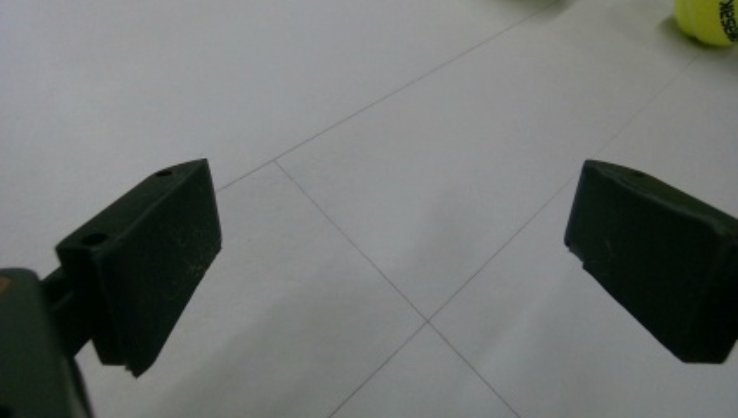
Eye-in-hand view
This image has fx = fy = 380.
Prompt: What depth would a depth sensor at the camera report for the point at [547, 394]?
Response: The point at [547, 394] sits about 121 mm away.

Prompt: How far does the point at [115, 343] lie from the point of view of this shot?
Response: The depth is 61 mm.

Prompt: Judging from the image, how far is the point at [335, 333] from the point at [636, 147]?
Response: They're about 176 mm apart.

Prompt: Depth to the point at [68, 87], please.
Response: About 178 mm.

Prompt: Please give distance of the point at [115, 343] from the point at [117, 232].
Response: My estimate is 18 mm.

Prompt: When you look at this picture and think about how far things are from the camera, which would you say is nearer, the point at [702, 242] or the point at [636, 147]?
Response: That's the point at [702, 242].

Prompt: 66 mm — is the point at [335, 333] closer than that to the camera? Return a boolean.
Response: false

Prompt: Say how far the point at [702, 242] is from the point at [68, 87].
Response: Around 238 mm.

